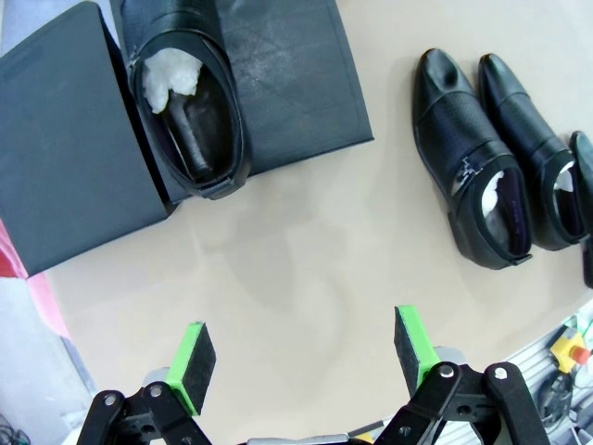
From the viewpoint of this photo, pixel x=502, y=317 is 418 millimeters away.
From the viewpoint of this photo, pixel x=353, y=223 is 393 millimeters away.
From the viewpoint of this photo, pixel x=345, y=427 is 420 millimeters away.
From the viewpoint of this photo, pixel x=427, y=91 is 357 millimeters away.
From the viewpoint of this photo, pixel x=404, y=65 is 377 millimeters away.
From the viewpoint of this photo, pixel x=168, y=336 is 393 millimeters away.
The depth of pixel x=561, y=163 is 301 millimeters.
